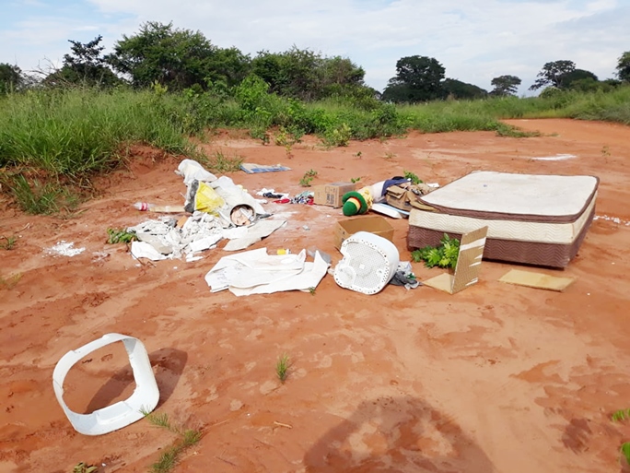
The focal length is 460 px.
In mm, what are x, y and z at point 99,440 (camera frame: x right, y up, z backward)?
(-1057, -996, -2270)

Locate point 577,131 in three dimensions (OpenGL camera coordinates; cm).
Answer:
(724, 289, -1278)

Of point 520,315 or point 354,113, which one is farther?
point 354,113

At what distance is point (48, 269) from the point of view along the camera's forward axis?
4.18 metres

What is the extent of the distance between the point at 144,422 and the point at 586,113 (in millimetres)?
16688

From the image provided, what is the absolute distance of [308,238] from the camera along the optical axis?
4.69 metres

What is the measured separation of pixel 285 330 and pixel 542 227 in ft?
7.16

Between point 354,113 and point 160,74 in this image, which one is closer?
point 354,113

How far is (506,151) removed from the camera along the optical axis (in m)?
9.90

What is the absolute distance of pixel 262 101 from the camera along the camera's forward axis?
1187cm

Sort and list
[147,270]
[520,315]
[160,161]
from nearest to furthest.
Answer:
[520,315]
[147,270]
[160,161]

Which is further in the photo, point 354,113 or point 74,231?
point 354,113

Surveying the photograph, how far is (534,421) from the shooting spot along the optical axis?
7.47 ft

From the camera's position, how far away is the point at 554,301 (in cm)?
340

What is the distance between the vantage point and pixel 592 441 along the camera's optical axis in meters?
2.13

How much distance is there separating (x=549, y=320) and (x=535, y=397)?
2.97ft

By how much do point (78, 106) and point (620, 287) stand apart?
703 centimetres

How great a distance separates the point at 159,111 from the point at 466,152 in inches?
246

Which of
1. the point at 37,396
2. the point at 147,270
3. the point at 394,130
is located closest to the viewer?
the point at 37,396

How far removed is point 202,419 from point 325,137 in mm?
9344

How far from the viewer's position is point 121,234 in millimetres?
4703

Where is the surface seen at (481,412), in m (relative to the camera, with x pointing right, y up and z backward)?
(0.84, -0.89, -2.34)

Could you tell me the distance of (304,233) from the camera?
15.8ft
